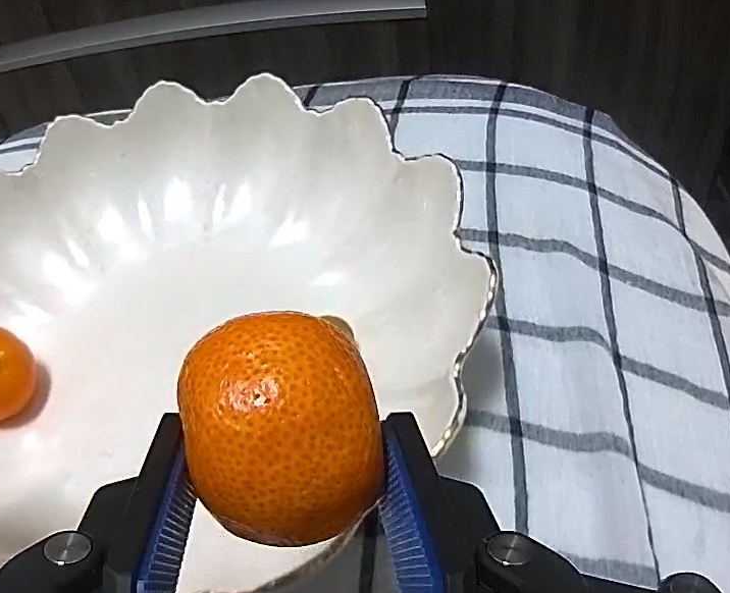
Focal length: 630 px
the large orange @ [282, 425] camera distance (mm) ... 98
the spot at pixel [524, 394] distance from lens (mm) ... 266
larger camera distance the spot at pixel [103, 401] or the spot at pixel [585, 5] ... spot at pixel [585, 5]
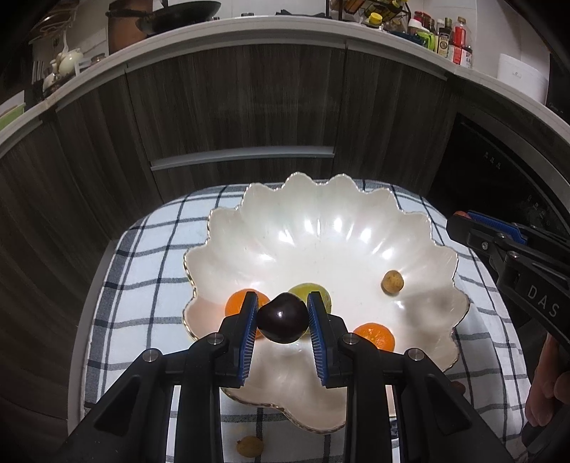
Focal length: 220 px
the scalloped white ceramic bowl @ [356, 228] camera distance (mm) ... 284
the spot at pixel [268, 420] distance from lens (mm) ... 151
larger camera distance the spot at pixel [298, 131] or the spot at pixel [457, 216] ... spot at pixel [298, 131]
